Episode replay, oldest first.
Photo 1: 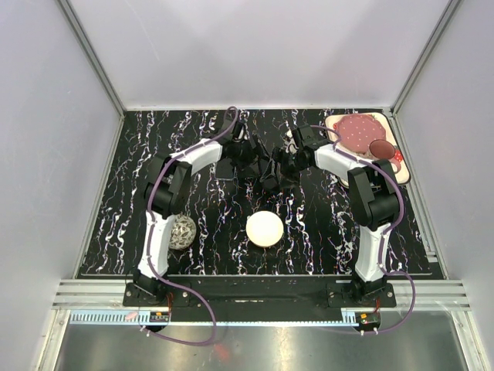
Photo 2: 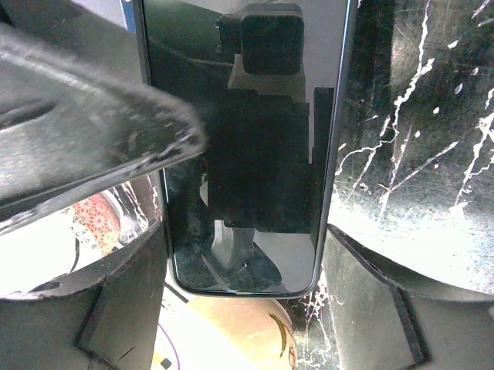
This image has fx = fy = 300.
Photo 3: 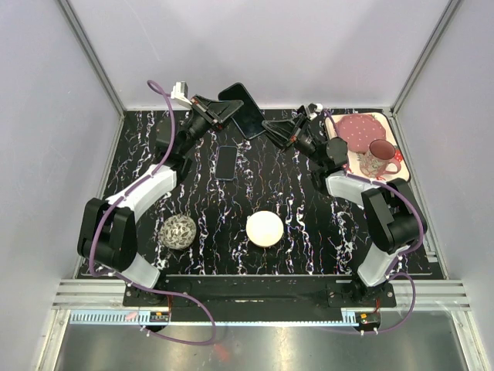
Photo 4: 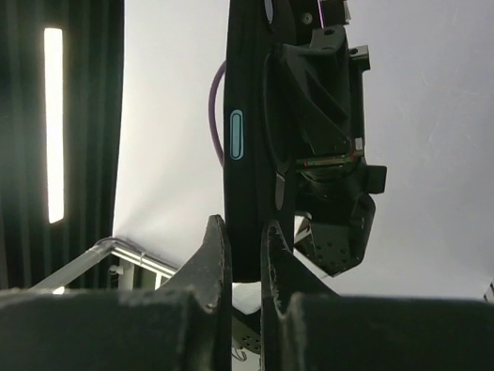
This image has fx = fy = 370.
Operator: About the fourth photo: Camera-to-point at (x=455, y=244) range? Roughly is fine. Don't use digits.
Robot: seven hundred twenty-nine millimetres
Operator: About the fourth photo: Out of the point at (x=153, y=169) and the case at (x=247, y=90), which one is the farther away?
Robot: the point at (x=153, y=169)
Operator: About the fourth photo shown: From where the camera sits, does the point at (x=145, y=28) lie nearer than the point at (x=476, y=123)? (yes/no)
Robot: no
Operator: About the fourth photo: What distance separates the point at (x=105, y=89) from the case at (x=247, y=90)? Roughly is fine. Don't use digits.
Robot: two thousand seven hundred fifty-six millimetres
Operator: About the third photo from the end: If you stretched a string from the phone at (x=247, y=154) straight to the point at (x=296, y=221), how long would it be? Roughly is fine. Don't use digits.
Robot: thirty-eight millimetres
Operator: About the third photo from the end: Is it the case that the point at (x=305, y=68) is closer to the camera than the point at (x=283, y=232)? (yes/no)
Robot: yes
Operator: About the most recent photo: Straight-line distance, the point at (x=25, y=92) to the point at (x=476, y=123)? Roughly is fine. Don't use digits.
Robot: two thousand two hundred eleven millimetres
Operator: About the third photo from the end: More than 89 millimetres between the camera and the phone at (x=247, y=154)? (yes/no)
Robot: yes
